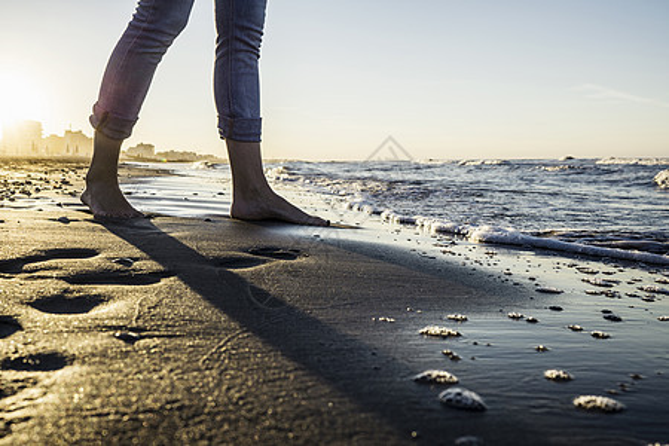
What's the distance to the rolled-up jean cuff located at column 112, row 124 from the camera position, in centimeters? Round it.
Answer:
206 centimeters
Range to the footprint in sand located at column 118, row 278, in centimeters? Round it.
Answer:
144 centimeters
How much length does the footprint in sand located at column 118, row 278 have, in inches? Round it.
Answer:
9 inches
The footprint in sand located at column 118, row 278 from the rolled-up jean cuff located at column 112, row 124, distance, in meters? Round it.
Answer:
0.76 meters
